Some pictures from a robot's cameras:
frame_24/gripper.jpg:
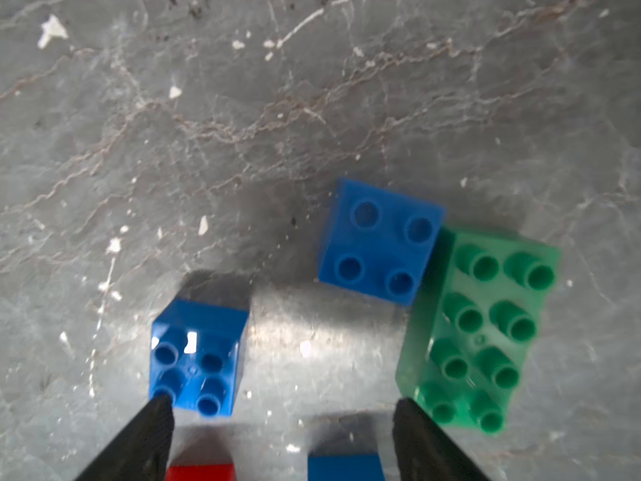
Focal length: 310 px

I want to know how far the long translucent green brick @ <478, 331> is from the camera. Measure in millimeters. approx. 108 mm
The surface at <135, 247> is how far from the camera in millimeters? approx. 115 mm
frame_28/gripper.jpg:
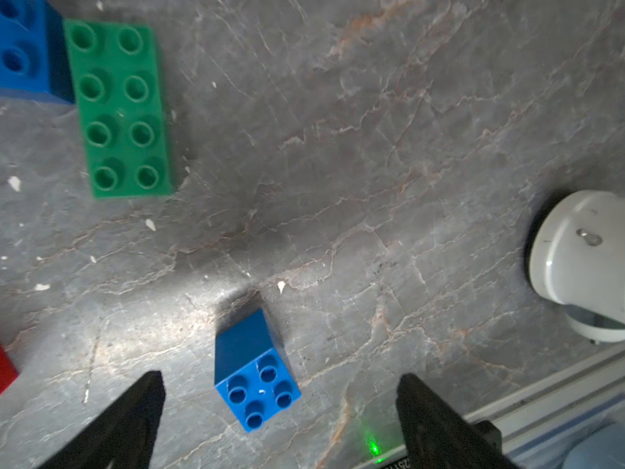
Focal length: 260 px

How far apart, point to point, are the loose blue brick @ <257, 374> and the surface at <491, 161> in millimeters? approx. 196 mm
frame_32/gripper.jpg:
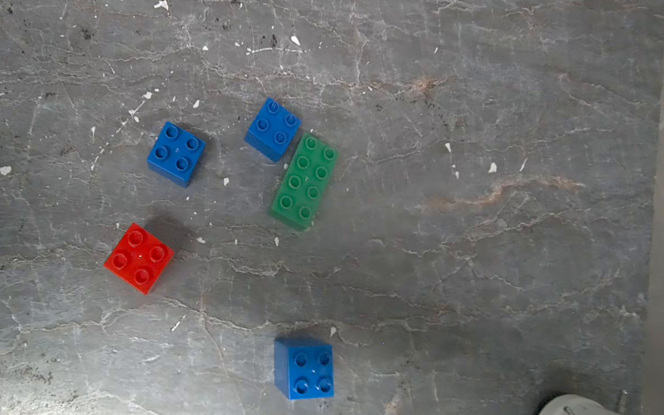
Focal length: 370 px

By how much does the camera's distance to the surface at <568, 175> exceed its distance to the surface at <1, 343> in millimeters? approx. 208 mm
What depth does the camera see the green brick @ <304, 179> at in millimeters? approx. 289 mm
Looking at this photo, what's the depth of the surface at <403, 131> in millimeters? approx. 354 mm
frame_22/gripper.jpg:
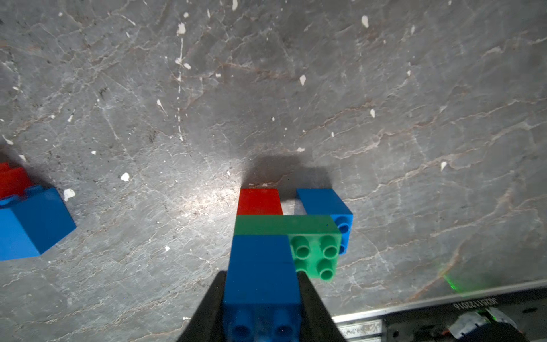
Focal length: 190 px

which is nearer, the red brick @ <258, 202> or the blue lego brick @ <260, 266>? the blue lego brick
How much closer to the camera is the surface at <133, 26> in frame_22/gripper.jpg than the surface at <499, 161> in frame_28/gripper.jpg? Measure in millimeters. 77 mm
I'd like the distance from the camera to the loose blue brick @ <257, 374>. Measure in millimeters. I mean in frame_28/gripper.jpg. approx. 123 mm
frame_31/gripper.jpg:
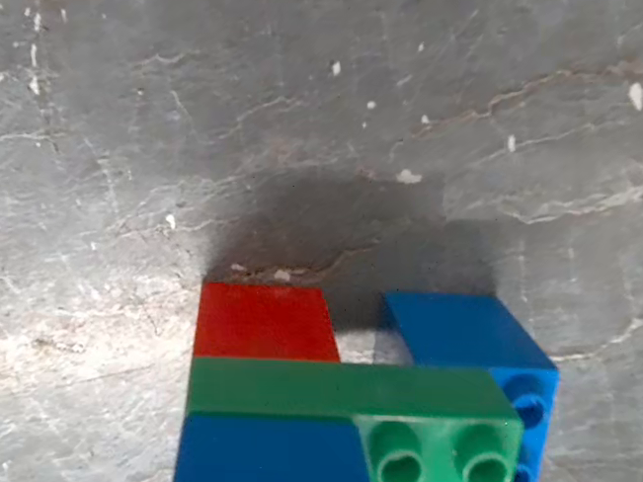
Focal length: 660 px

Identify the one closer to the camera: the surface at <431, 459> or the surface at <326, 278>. the surface at <431, 459>
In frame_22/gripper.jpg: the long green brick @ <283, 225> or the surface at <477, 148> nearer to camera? the long green brick @ <283, 225>
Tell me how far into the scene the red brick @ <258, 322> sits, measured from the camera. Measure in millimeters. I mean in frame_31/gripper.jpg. approx. 155 mm
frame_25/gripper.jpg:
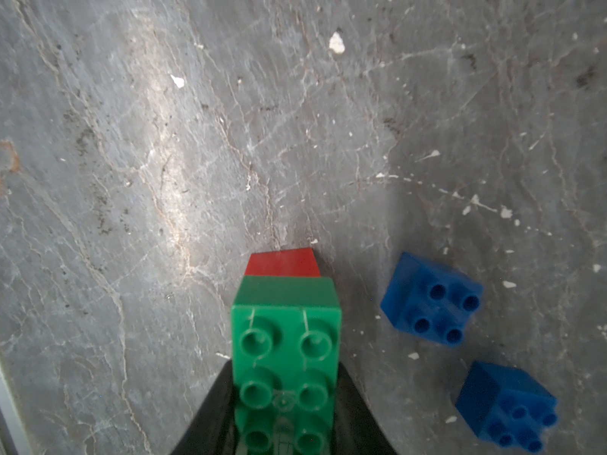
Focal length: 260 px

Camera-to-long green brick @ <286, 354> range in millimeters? approx. 69 mm
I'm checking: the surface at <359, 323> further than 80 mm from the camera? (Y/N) Y
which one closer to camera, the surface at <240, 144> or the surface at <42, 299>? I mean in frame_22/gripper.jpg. the surface at <240, 144>
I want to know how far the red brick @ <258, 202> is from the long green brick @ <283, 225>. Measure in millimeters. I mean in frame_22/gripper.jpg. approx. 35 mm
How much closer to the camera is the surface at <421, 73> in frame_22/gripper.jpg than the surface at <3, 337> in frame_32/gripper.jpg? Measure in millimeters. 72 mm
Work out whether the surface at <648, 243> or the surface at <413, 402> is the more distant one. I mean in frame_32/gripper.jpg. the surface at <648, 243>
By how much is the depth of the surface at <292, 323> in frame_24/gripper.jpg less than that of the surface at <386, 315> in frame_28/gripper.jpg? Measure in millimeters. 63 mm
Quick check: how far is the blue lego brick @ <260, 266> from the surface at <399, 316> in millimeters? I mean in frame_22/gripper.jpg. approx. 238 mm
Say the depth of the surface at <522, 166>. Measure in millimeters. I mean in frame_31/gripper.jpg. approx. 173 mm
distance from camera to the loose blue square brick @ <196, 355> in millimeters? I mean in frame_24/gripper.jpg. approx. 105 mm
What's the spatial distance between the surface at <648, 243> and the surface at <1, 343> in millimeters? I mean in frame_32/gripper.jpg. approx. 569 mm
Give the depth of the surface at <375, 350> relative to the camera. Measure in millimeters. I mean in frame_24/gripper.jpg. approx. 130 mm
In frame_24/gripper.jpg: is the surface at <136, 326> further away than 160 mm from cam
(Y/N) N
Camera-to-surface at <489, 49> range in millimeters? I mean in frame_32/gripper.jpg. approx. 407 mm
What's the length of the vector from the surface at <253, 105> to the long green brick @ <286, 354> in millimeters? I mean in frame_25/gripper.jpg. approx. 99 mm
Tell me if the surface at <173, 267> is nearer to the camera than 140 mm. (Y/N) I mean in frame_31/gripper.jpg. N
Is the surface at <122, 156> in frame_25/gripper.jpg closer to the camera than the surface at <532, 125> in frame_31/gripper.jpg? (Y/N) Y
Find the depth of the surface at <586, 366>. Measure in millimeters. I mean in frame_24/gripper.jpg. approx. 134 mm
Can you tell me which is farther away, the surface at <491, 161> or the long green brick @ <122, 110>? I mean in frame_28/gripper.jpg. the surface at <491, 161>
